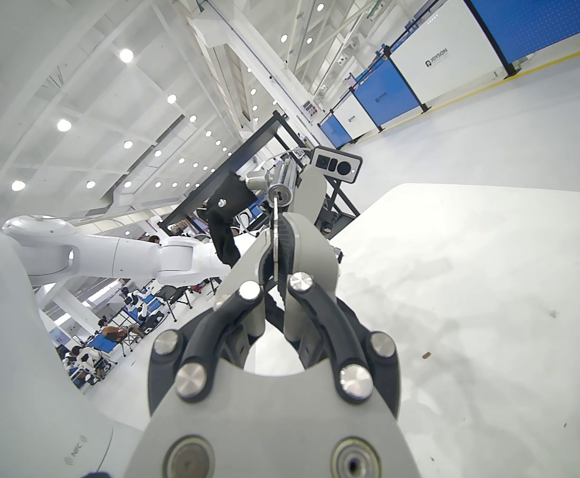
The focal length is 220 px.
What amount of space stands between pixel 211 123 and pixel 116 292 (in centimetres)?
509.0

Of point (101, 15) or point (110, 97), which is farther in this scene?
point (110, 97)

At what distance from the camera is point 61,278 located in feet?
1.301

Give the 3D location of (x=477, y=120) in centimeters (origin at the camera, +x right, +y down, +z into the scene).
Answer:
(188.0, -118.0, 203.7)

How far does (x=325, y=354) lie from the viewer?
0.073 m

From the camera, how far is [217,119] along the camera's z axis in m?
6.004

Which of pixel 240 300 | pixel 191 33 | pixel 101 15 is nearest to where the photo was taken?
pixel 240 300

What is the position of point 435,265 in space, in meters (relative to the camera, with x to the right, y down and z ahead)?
(0.239, 0.043, 0.361)

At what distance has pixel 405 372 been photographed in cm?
27.0

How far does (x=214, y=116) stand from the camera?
5.783 m

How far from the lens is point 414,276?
0.375 meters

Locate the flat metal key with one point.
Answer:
[274,246]

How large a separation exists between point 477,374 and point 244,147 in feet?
3.465

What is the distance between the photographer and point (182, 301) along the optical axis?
4566 millimetres

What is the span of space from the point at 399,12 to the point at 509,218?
219.82 inches

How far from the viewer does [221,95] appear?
523.8 cm

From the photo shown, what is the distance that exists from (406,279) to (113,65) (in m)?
4.542

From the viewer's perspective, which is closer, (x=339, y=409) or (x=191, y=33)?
(x=339, y=409)
